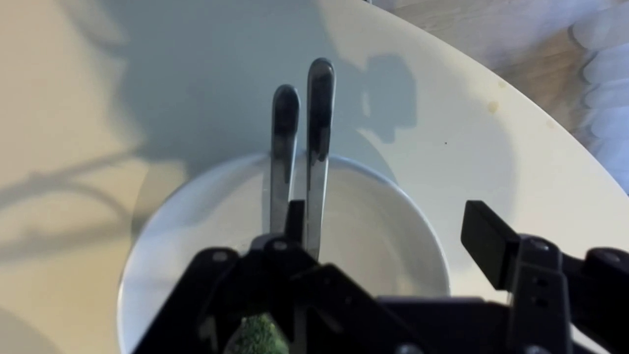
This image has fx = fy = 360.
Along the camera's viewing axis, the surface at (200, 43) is 228 mm out.
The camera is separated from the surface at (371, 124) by 248 mm.
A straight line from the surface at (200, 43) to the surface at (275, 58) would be 48 mm long.
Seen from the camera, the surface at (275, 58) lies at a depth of 235 mm.
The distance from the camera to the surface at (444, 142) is 256 mm.
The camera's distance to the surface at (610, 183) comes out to 277 mm.
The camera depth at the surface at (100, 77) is 223 mm.
